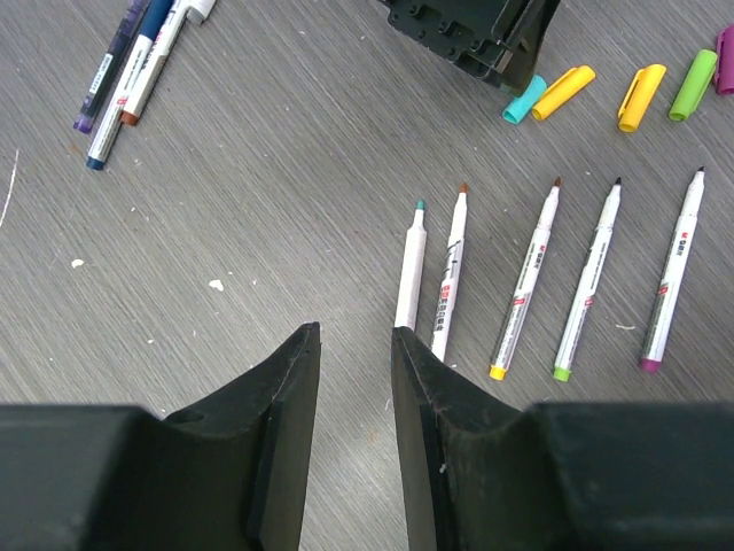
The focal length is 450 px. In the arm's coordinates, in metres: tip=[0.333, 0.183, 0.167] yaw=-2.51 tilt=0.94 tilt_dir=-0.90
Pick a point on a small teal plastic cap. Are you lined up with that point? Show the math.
Small teal plastic cap: pixel (521, 106)
Where the gripper would land if it went straight down: (371, 321)
Offset right in the image ≈ 0.097 m
Offset up in the image ≈ 0.137 m
Image right, in the arm's axes = (cos(yaw), sin(yaw)) = (cos(-2.51), sin(-2.51)) = (-0.807, -0.590)
Image up, in the arm's axes = (-sin(yaw), cos(yaw)) = (0.590, -0.807)
Move = offset right × image right + offset up × image up = 0.097 × (-0.807, -0.590) + 0.137 × (0.590, -0.807) = (0.003, -0.168) m
New position = tip + move = (0.333, 0.183) + (0.003, -0.168) = (0.336, 0.015) m
Length of the move = √(0.003² + (-0.168)²) = 0.168 m
Lined up (within 0.02 m)? 0.168 ≥ 0.02, so no
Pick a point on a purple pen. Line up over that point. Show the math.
Purple pen: pixel (112, 60)
Where the gripper would land if it went straight down: (371, 321)
Offset right in the image ≈ -0.183 m
Offset up in the image ≈ 0.186 m
Image right, in the arm's axes = (cos(yaw), sin(yaw)) = (cos(-2.51), sin(-2.51)) = (-0.807, -0.590)
Image up, in the arm's axes = (-sin(yaw), cos(yaw)) = (0.590, -0.807)
Move = offset right × image right + offset up × image up = -0.183 × (-0.807, -0.590) + 0.186 × (0.590, -0.807) = (0.257, -0.042) m
New position = tip + move = (0.333, 0.183) + (0.257, -0.042) = (0.590, 0.141) m
Length of the move = √(0.257² + (-0.042)²) = 0.260 m
Lined up to begin with (within 0.02 m)? 0.260 ≥ 0.02, so no
